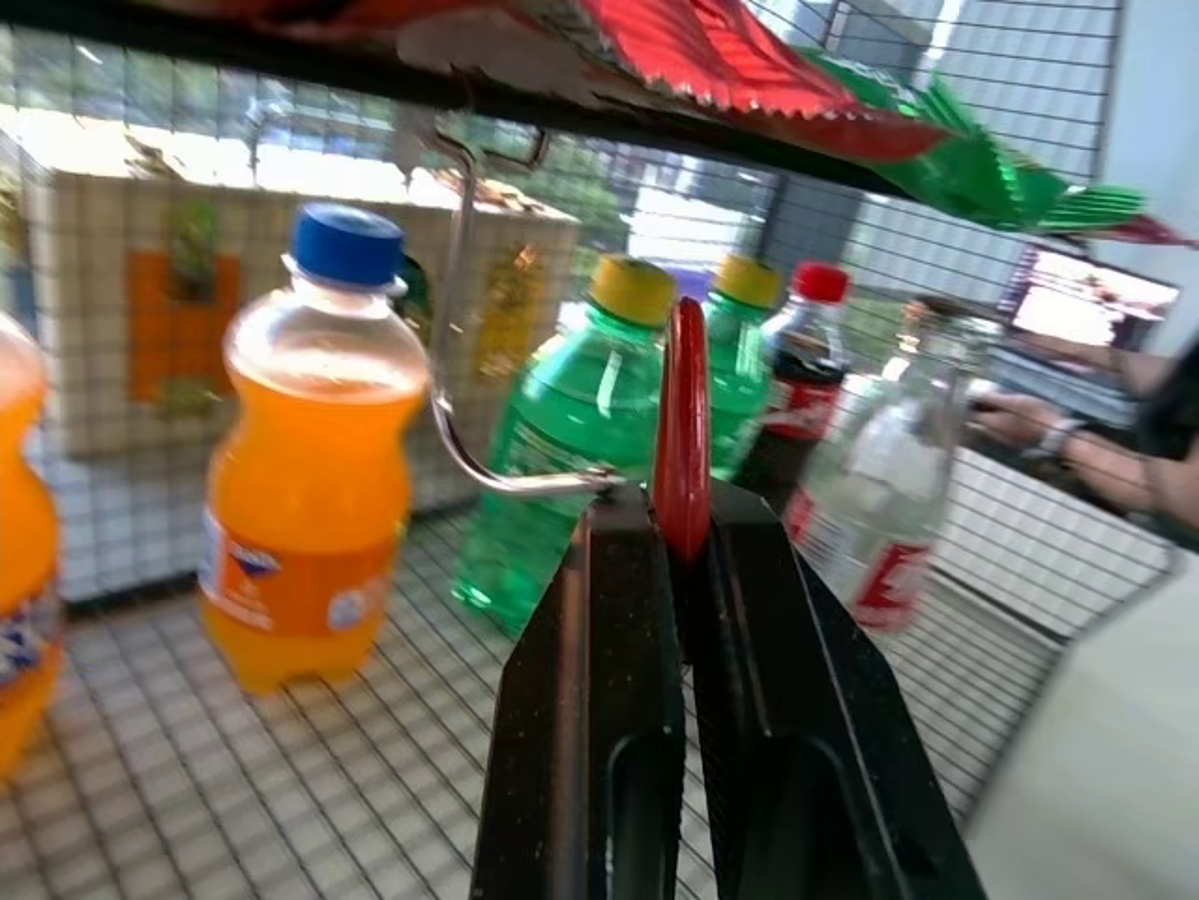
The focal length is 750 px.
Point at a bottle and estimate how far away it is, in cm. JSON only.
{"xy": [306, 516], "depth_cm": 21.6}
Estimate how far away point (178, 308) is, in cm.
32.5
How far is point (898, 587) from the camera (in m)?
0.25
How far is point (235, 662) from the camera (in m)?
0.25
